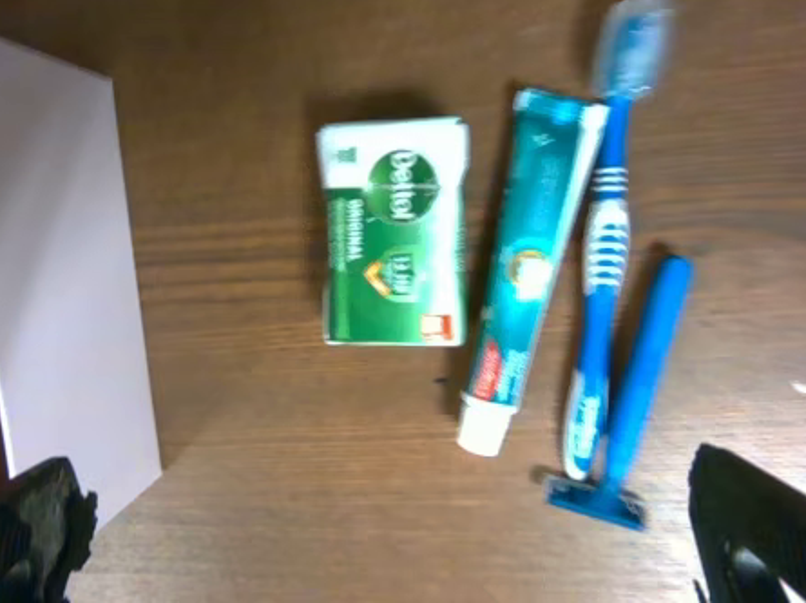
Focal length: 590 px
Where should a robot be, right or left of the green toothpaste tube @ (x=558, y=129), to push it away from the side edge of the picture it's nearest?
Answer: Right
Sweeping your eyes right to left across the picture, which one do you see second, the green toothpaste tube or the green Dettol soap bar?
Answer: The green Dettol soap bar
